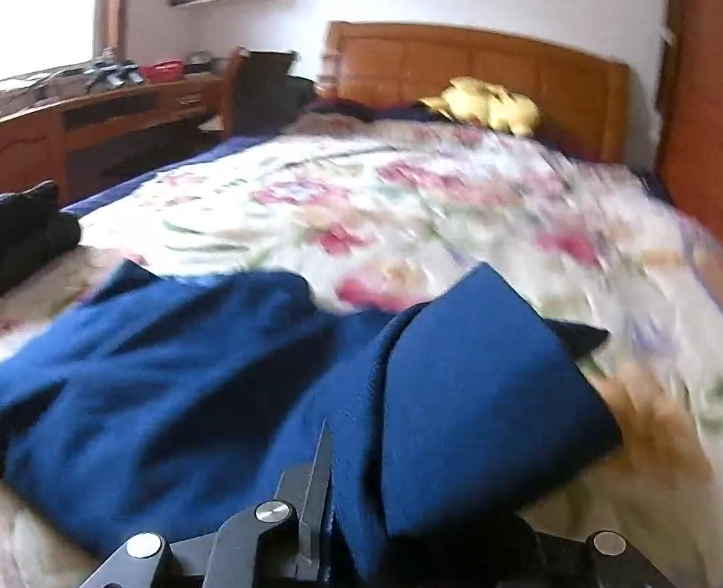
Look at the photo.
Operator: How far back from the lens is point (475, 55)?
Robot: 1.64m
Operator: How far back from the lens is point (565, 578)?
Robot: 0.06m
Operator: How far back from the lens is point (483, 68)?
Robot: 1.65m
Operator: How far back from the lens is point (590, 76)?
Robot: 1.51m
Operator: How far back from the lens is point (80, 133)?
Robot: 1.18m
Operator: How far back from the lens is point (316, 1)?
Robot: 1.76m
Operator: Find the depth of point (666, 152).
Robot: 1.13m
